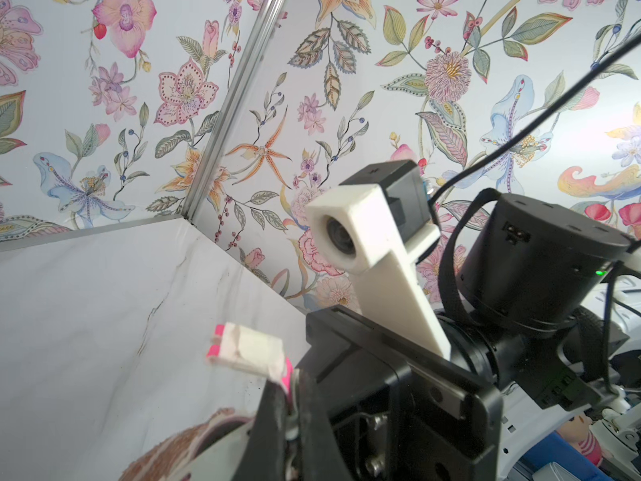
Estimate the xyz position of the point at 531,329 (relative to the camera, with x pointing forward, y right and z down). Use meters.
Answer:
(0.150, 0.109, 0.043)

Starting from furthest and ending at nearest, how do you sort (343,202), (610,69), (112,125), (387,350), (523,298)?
(610,69) → (112,125) → (523,298) → (387,350) → (343,202)

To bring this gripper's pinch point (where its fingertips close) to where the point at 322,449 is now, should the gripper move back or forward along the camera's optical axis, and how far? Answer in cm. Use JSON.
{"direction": "back", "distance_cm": 3.2}

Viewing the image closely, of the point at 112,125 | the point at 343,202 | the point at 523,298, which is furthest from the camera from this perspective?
the point at 112,125

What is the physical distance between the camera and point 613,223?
0.582m

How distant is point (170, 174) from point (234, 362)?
2.480 feet

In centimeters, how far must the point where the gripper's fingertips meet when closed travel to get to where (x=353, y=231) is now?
5.5

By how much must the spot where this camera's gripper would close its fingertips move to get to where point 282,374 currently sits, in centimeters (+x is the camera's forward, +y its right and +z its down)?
(-1.8, -0.4, -1.2)

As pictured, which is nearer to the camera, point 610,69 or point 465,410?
point 465,410

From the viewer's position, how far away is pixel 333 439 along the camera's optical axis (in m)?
0.067

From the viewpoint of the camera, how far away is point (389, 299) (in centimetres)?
13.1

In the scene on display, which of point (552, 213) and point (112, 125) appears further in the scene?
point (112, 125)

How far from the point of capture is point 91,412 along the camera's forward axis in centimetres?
30.3

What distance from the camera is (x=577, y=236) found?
0.131m

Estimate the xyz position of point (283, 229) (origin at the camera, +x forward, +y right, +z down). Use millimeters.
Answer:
(765, -111, -31)

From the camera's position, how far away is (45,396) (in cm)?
28.8

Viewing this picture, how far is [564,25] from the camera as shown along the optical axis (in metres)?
0.544

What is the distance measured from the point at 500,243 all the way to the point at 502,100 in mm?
588

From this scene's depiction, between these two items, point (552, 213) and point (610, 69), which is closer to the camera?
point (552, 213)

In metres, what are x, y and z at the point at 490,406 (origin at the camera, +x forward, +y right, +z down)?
(0.103, 0.060, 0.056)

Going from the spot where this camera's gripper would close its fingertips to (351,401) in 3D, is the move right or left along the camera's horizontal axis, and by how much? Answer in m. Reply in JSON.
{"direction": "right", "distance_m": 0.019}

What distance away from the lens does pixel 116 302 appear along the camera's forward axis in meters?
0.430

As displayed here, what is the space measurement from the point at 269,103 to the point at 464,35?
1.526 feet

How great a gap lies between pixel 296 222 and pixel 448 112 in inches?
17.18

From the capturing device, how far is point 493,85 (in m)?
0.589

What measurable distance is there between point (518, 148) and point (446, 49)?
0.250 m

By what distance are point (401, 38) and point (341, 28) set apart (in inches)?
5.66
